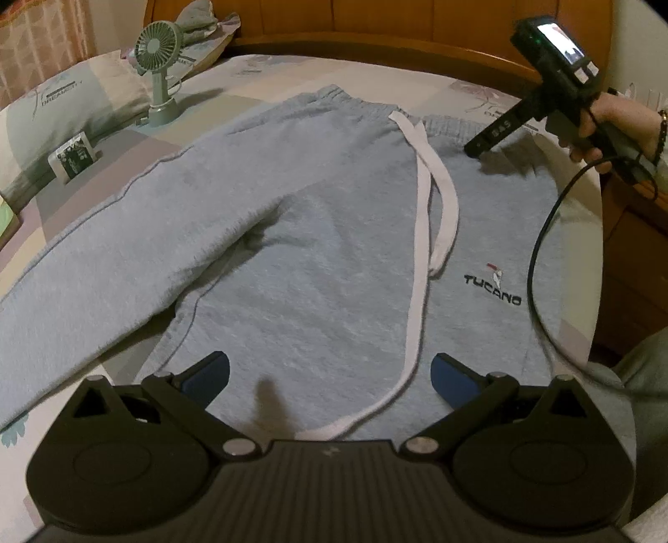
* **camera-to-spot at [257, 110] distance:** 0.43 meters
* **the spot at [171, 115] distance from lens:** 0.46 meters
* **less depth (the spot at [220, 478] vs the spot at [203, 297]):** the spot at [220, 478]
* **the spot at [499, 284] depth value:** 0.20 meters
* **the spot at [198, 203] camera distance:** 0.29 meters
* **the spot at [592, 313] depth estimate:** 0.18 meters
